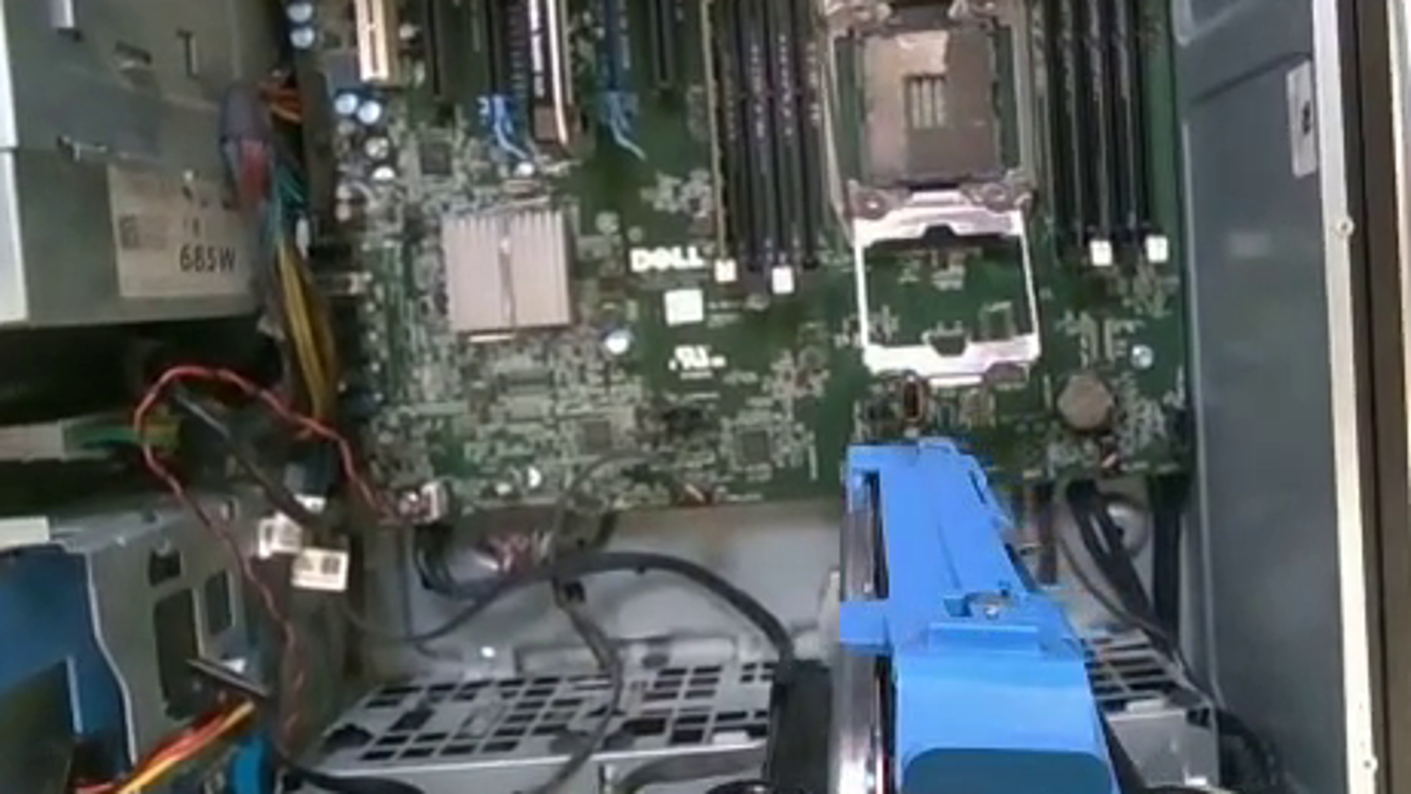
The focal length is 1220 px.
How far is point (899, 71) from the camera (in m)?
0.44
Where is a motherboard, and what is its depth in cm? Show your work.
Position in the image: (728, 38)
Edges: (318, 112), (1165, 56)
Apparent size = √((1165 - 318)² + (112 - 56)²) = 849 px
Real size ≈ 31.2 cm
Depth = focal length · real size / apparent size = 1220 · 31.2 / 849 = 44.8 cm
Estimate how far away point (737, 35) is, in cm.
44.2
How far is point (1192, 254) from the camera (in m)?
0.45
